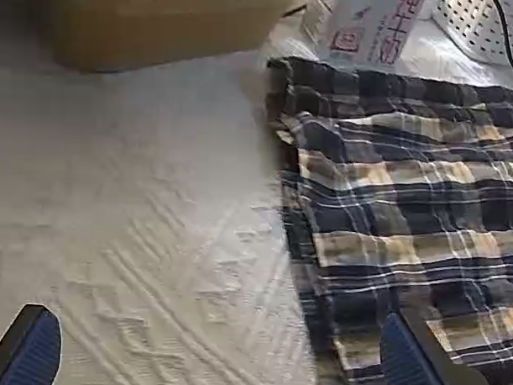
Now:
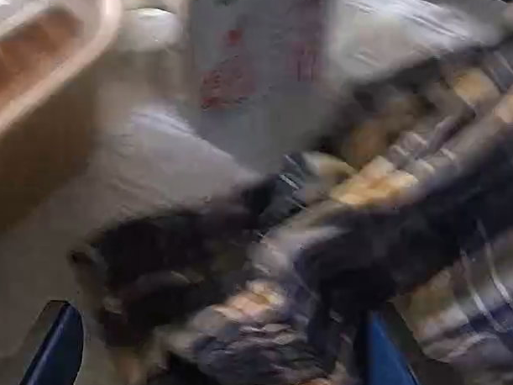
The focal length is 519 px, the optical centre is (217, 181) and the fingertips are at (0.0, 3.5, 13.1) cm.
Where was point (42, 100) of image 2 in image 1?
out of view
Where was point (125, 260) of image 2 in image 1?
[297, 73]
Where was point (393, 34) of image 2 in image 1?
[441, 64]
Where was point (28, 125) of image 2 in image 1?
[247, 0]
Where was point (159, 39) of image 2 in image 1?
out of view
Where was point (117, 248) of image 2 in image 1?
[295, 66]
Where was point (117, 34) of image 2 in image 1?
out of view
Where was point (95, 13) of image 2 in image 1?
out of view
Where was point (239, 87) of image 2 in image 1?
[352, 46]
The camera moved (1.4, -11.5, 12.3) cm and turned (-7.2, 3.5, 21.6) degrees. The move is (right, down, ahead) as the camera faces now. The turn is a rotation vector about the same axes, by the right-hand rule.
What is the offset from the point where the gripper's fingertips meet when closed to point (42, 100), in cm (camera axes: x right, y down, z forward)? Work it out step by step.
Same point in image 1: out of view, so can't triangulate
Estimated depth ≈ 13.0 cm
Right of the camera ≈ -4.6 cm
Down from the camera ≈ -2.1 cm
Offset = (right, down, depth) - fingertips = (-4.6, -2.1, 13.0) - (0.0, 3.5, 13.1) = (-4.6, -5.6, -0.1) cm
Between the fingers? no
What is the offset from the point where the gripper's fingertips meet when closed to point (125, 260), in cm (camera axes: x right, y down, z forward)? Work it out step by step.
Same point in image 1: (297, 73)
Lens distortion: small
Without the rotation = (297, 73) rotated by (7.2, -3.5, -21.6) degrees = (209, -12)
Disparity in y = -12 - 260 = -272 px
Pixels from centre = -12 - 181 = -193 px
Depth = (focal length · move down - pixels from centre · move ahead) / disparity = (519 · (-11.5) - (-193) · 12.3) / (-272) = (-5968.5 - (-2373.9)) / (-272) = -3594.6 / (-272) = 13.2 cm
Right of the camera = (x - centre x) · depth / focal length = (125 - 217) · 13.2 / 519 = -2.3 cm
Down from the camera = (y - centre y) · depth / focal length = (260 - 181) · 13.2 / 519 = 2.0 cm
Offset = (right, down, depth) - fingertips = (-2.3, 2.0, 13.2) - (0.0, 3.5, 13.1) = (-2.3, -1.5, 0.1) cm
Between the fingers? maybe
